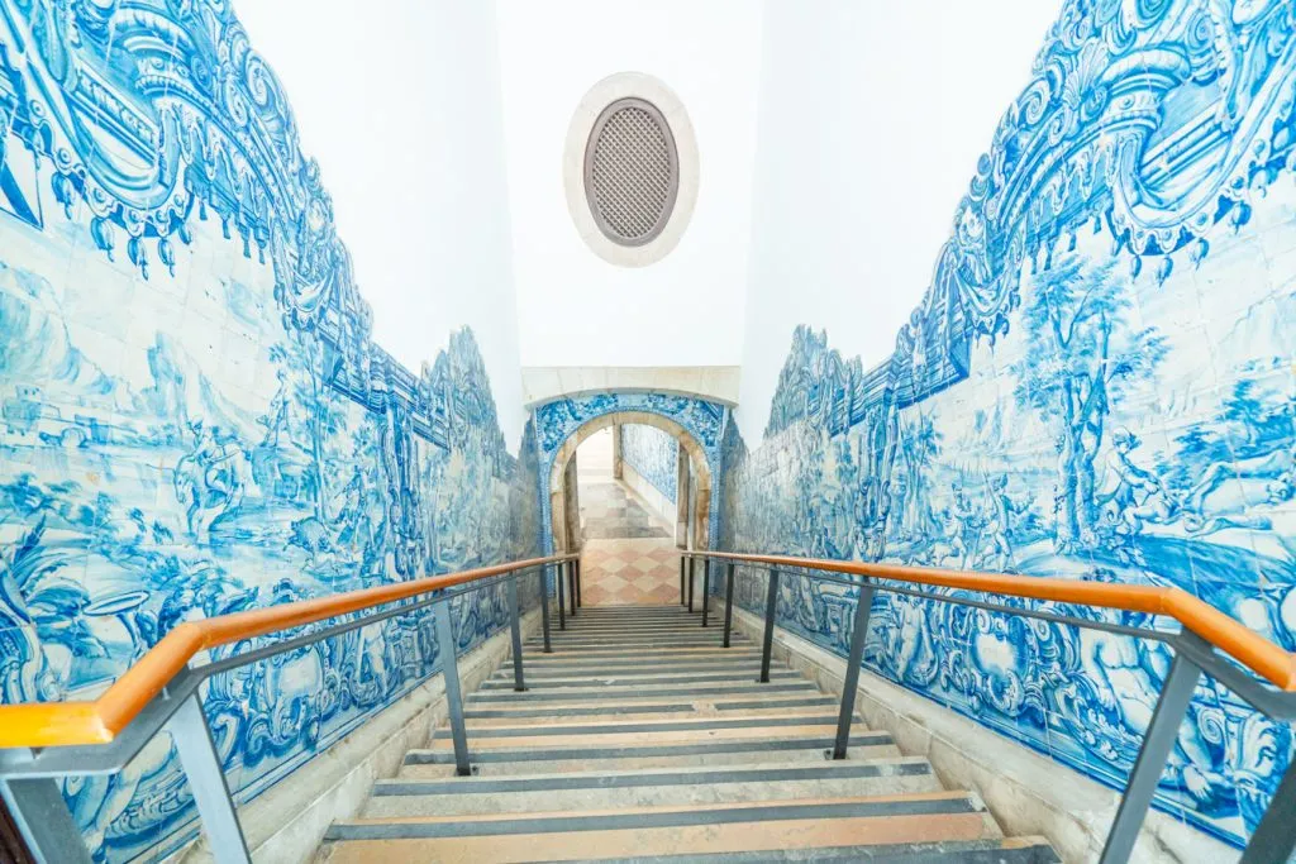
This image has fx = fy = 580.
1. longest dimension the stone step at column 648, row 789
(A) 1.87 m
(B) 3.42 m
(A)
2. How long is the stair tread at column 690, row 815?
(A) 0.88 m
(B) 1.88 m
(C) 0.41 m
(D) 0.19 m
(B)
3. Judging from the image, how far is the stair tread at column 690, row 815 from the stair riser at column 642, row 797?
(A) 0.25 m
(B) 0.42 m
(A)
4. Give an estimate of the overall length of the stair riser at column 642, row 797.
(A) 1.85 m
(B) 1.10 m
(A)
